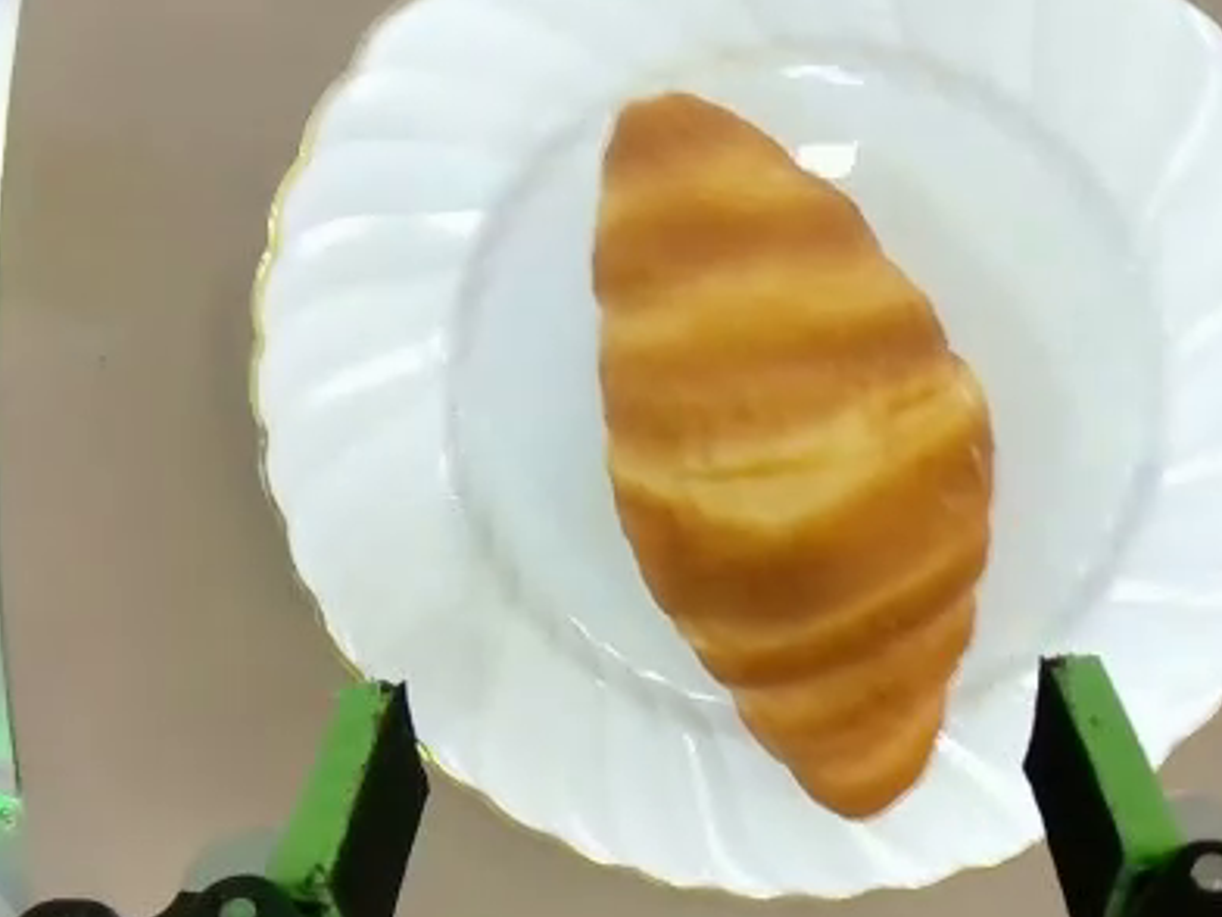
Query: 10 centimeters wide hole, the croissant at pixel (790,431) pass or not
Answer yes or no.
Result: yes
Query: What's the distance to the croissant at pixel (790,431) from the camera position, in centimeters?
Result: 18.1 centimeters
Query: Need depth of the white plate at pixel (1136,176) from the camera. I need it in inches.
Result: 7.9 inches
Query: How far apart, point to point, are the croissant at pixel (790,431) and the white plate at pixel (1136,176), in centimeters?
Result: 8.7 centimeters
